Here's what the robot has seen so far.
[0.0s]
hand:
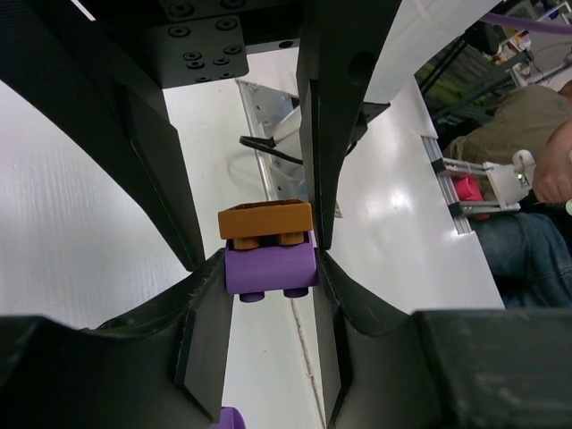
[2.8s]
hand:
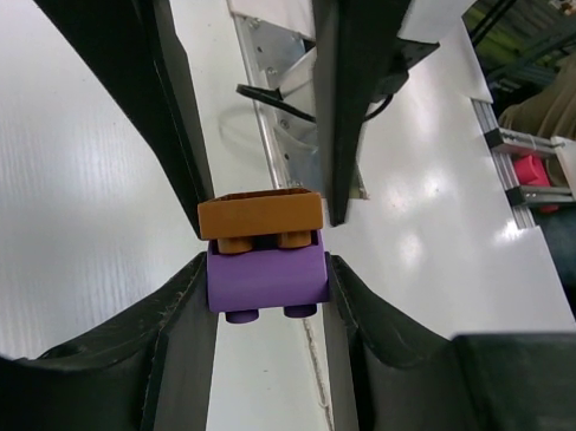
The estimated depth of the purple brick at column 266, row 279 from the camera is 12.2 cm.
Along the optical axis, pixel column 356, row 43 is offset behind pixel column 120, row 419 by 4.4 cm.
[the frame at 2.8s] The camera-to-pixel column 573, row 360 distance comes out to 3.3 cm.
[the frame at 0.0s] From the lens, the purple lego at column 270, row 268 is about 12.2 cm away.
